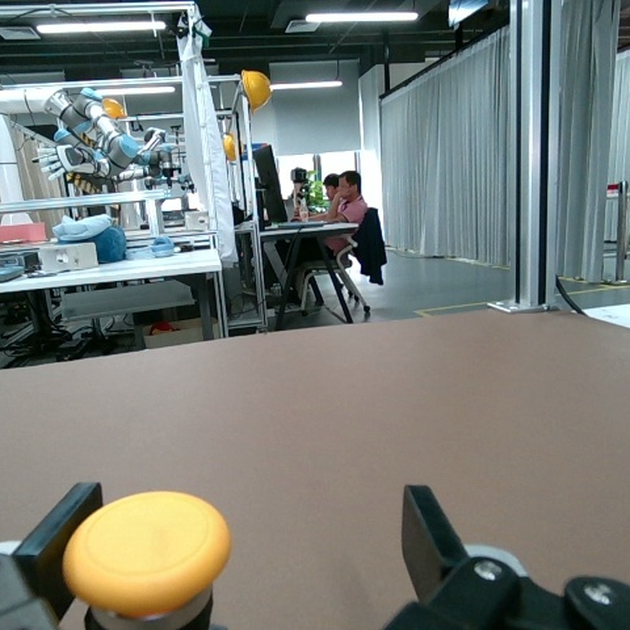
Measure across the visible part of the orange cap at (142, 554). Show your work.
Real span: about 3.6 cm
Edge pixels: (63, 563), (230, 545)
Span in the image = sqrt((230 - 63)^2 + (563 - 545)^2) = 168 px
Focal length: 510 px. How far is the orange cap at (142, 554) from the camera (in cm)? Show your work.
Depth = focal length * real span / span in the image = 510 * 3.6 / 168 = 10.9 cm
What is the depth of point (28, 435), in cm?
37.6
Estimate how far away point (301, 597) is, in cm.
20.2
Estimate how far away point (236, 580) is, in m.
0.21
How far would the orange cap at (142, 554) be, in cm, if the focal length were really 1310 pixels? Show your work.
Depth = focal length * real span / span in the image = 1310 * 3.6 / 168 = 28.1 cm
